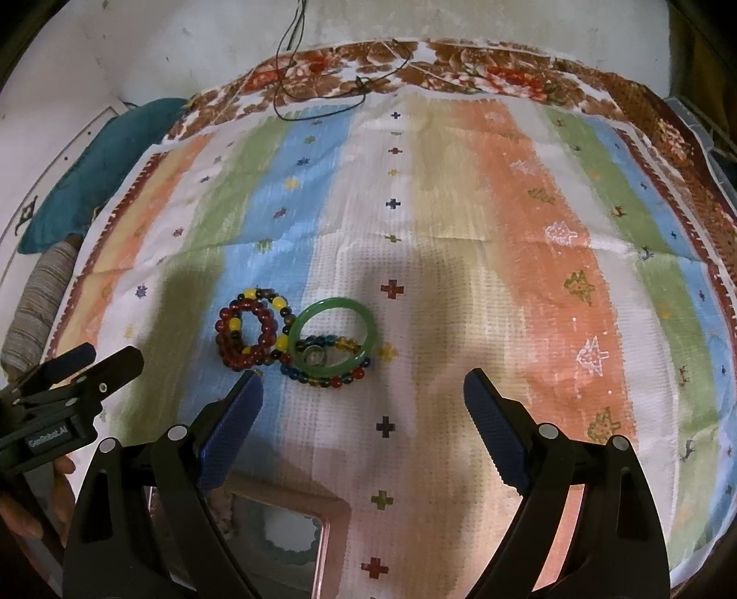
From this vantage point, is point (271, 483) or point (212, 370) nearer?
point (271, 483)

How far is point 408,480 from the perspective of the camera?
168 mm

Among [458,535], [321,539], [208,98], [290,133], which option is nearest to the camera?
[321,539]

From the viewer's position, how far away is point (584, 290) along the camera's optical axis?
8.52 inches

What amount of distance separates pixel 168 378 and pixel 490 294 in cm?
32.3

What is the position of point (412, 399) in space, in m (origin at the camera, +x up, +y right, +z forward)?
(-0.072, 0.032, 0.197)

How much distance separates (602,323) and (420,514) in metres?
0.229

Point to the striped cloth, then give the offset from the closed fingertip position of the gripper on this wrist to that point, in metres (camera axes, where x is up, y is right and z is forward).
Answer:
(530,231), offset (0.110, 0.170, 0.128)

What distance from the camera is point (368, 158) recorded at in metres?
0.354

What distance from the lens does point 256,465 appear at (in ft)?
0.620

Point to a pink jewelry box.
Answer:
(281, 539)

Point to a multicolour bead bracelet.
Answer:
(330, 371)

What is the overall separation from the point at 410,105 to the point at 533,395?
49.7 centimetres

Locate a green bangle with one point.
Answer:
(334,339)

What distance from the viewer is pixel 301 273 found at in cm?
27.1

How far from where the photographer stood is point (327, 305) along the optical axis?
24.7 cm

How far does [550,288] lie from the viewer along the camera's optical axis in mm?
223

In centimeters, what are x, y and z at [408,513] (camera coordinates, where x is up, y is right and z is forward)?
(-14.7, 2.8, 15.5)

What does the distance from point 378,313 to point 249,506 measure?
0.196 meters

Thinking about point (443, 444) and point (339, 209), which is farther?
point (339, 209)

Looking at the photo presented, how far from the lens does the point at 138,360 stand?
0.124m
